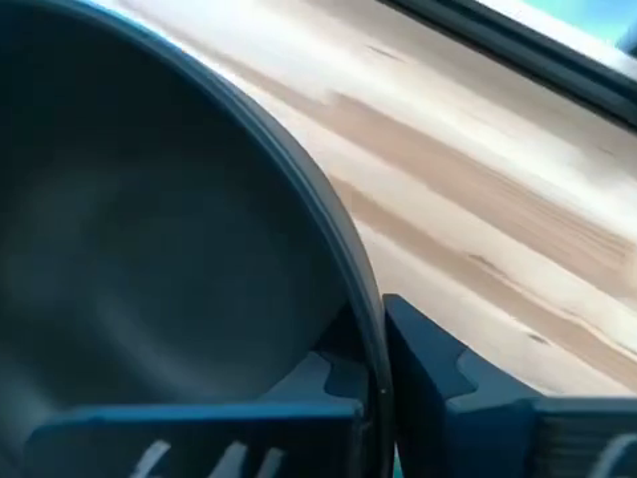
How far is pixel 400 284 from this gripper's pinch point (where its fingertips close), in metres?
0.192

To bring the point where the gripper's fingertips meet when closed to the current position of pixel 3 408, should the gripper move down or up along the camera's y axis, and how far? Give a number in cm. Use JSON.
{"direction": "down", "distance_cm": 3.7}

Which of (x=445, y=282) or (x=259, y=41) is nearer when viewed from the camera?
(x=445, y=282)

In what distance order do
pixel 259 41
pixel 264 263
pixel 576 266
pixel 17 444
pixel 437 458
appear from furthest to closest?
pixel 259 41
pixel 576 266
pixel 17 444
pixel 264 263
pixel 437 458

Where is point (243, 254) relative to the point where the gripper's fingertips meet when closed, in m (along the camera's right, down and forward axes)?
(-0.037, -0.014, 0.017)

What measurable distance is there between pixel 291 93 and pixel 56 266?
224 millimetres

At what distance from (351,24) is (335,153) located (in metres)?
0.096

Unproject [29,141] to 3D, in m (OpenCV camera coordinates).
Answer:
(-0.082, -0.028, 0.125)

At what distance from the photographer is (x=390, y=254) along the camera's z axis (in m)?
0.298

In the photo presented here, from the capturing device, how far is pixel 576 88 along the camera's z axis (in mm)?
271

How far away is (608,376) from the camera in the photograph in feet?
0.868

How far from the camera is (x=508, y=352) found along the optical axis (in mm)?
278

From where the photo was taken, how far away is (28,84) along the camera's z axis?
0.114 metres

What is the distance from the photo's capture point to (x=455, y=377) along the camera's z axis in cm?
6.4

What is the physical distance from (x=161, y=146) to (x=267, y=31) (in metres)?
0.246

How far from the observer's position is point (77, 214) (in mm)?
135

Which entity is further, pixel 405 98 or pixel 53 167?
pixel 405 98

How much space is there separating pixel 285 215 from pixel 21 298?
3.75 inches

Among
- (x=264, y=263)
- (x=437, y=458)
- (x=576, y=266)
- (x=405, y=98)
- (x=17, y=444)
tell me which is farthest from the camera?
(x=405, y=98)

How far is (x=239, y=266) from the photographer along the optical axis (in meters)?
0.127

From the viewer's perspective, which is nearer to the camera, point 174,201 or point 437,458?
point 437,458

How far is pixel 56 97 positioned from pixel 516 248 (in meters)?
0.264

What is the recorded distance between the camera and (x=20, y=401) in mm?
146

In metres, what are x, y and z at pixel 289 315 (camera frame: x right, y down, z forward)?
(-0.008, 0.022, 0.124)

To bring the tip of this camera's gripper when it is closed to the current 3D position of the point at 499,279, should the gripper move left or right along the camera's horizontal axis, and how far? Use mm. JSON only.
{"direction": "right", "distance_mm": 105}

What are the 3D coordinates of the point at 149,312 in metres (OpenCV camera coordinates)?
(-0.053, 0.023, 0.139)

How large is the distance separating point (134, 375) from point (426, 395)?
10.9 centimetres
